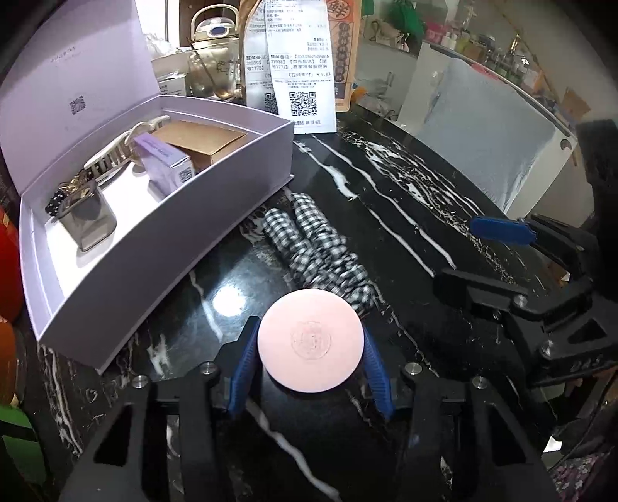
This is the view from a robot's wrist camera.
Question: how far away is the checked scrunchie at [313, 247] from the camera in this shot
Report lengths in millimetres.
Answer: 140 millimetres

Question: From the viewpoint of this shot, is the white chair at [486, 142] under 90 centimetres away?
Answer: yes

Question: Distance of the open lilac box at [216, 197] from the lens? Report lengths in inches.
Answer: 5.4 inches

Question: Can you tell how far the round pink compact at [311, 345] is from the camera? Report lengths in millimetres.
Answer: 101 millimetres

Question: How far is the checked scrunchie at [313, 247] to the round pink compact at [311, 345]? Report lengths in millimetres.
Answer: 60 millimetres

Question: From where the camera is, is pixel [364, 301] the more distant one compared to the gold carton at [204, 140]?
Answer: no

